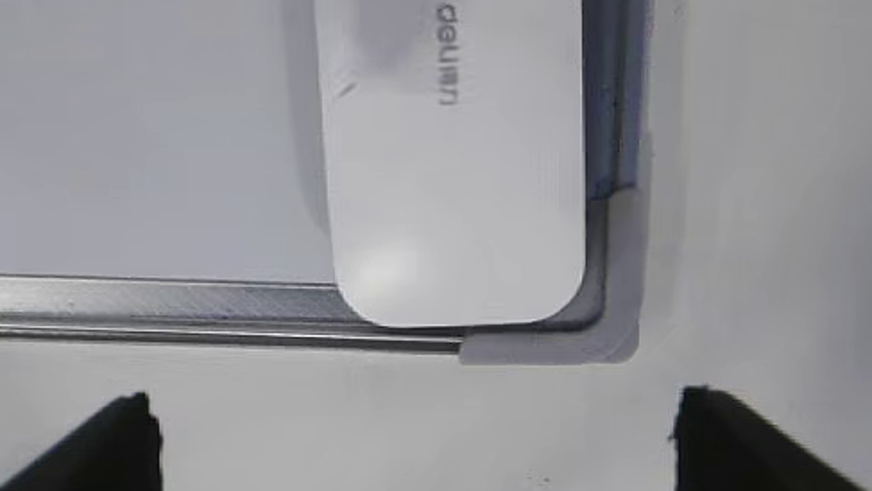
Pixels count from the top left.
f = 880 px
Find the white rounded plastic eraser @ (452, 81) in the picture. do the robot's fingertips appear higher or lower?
lower
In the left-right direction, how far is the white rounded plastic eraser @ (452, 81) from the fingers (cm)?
1.3 cm right
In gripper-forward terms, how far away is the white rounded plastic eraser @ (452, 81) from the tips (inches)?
~5.2 in
